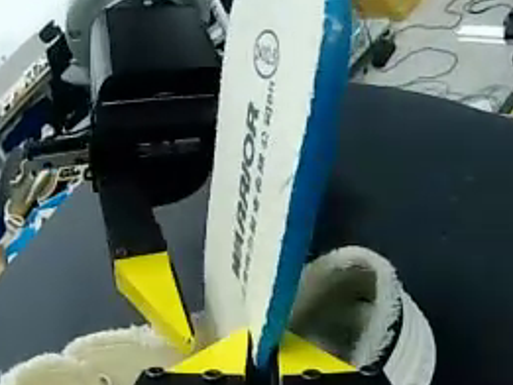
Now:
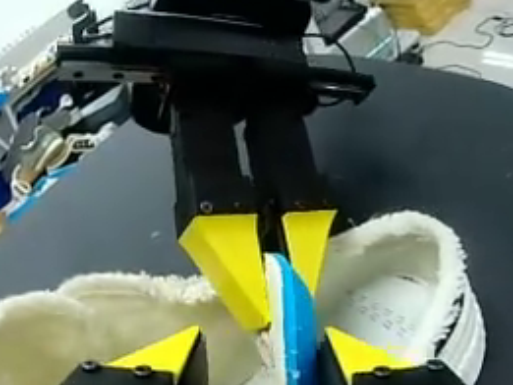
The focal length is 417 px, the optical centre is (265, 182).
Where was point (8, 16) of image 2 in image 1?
out of view
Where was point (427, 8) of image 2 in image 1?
out of view
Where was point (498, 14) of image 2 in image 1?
out of view
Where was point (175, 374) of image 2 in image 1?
on the gripper
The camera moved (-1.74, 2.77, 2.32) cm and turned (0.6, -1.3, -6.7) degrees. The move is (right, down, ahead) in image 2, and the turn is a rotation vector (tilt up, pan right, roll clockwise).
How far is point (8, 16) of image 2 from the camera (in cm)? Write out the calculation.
Same point in image 1: out of view, so can't triangulate
Depth by eye ≈ 352.2 cm
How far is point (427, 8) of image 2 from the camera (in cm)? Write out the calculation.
Same point in image 1: out of view, so can't triangulate
Depth by eye ≈ 189.9 cm
